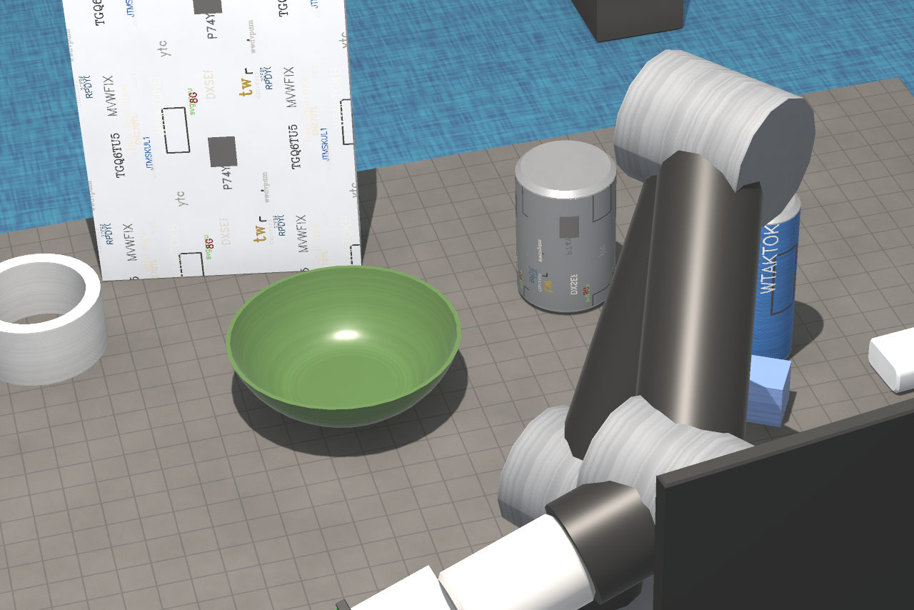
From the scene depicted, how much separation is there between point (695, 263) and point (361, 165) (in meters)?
1.865

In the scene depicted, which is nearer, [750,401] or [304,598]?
[304,598]

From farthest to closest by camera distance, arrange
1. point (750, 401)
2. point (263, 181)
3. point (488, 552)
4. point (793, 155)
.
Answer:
point (263, 181)
point (750, 401)
point (793, 155)
point (488, 552)

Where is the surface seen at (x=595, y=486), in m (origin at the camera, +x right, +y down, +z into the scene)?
(0.075, 0.098, 1.348)

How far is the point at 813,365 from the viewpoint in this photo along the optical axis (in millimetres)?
1786

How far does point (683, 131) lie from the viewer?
143.4 centimetres

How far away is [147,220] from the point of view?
186.1 centimetres

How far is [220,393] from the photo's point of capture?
178.1 cm

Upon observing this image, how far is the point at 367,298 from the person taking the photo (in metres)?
1.817

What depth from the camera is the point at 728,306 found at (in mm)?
1387

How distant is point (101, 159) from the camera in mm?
1827

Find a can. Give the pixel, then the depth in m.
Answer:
(565, 225), 1.792 m

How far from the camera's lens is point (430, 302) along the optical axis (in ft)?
5.878

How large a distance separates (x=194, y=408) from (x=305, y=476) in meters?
0.113

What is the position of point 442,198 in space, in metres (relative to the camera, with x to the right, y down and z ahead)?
(-0.012, -0.085, 1.969)

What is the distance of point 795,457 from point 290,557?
71.7 centimetres

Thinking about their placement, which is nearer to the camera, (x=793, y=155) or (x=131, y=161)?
(x=793, y=155)

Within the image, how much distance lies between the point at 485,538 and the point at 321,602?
12.1 centimetres
